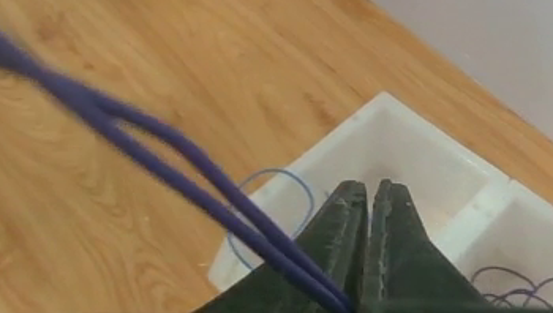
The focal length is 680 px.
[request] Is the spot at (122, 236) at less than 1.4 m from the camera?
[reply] yes
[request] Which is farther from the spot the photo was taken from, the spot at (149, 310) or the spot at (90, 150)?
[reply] the spot at (90, 150)
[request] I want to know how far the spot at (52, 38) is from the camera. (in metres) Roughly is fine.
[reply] around 0.70 m
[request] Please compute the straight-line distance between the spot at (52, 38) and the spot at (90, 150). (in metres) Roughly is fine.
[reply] around 0.15 m
